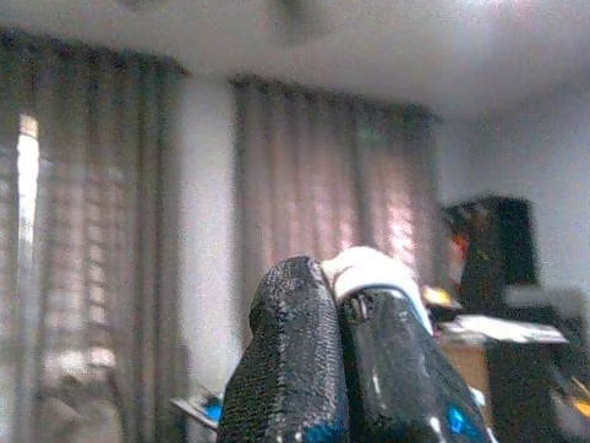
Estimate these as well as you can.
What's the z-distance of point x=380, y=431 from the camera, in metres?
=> 0.061 metres
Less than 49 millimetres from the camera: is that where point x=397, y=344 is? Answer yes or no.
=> no
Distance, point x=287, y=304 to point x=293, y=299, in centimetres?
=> 0.2 centimetres
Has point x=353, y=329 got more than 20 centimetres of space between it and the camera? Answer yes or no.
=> no
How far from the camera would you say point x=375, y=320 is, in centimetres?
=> 7.2 centimetres
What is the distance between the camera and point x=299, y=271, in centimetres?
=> 8.4 centimetres
